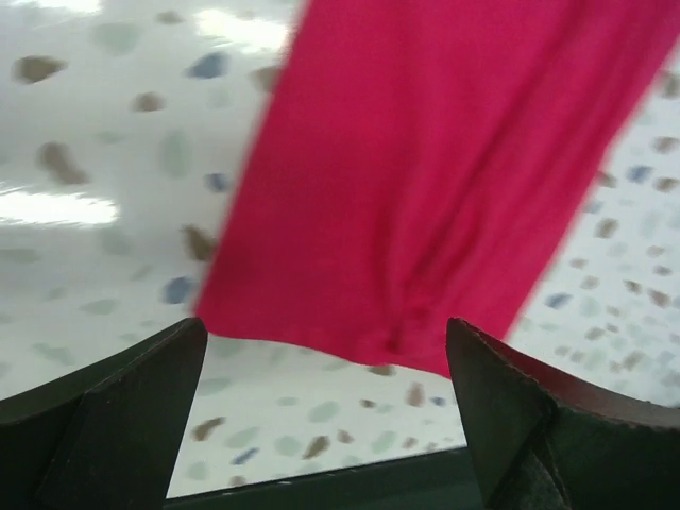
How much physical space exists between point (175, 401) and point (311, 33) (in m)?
0.157

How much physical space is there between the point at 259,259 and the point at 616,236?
0.255m

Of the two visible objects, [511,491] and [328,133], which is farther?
[328,133]

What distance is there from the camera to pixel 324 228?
214 mm

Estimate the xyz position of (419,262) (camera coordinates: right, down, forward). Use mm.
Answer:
(41, 3, 237)

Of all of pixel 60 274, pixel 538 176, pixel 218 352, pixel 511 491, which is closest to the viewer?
pixel 511 491

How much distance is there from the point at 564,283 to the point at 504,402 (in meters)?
0.232

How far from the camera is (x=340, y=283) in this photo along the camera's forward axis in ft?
0.745

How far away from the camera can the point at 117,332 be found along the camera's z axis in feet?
0.649

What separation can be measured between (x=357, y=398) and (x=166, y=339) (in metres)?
0.172

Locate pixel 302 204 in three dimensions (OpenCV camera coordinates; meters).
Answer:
(-0.022, -0.027, 0.206)

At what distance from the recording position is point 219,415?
0.767 feet

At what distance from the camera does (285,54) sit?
7.11 inches

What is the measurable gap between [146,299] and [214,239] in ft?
0.141

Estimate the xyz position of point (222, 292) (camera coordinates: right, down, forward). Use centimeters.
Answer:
(-6.3, 1.7, 20.8)

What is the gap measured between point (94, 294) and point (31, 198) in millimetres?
48

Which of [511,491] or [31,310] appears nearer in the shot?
[511,491]

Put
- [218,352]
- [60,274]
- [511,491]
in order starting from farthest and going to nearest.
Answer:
[218,352]
[60,274]
[511,491]

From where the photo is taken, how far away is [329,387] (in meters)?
0.254

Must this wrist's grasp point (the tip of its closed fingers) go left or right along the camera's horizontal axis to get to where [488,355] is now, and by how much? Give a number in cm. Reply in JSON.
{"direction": "right", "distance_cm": 4.5}

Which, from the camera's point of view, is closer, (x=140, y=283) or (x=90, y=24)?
(x=90, y=24)

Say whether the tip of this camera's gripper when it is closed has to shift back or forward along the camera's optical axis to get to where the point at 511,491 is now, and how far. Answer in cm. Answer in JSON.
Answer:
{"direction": "back", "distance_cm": 5.5}

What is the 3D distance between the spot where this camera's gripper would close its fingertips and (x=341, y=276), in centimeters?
7.9

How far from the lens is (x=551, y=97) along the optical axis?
0.759ft

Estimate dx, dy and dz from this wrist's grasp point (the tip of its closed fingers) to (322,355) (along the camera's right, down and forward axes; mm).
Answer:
(-6, 33, 96)

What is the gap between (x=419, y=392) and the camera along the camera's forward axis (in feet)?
0.925

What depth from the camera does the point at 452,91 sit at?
0.686 feet
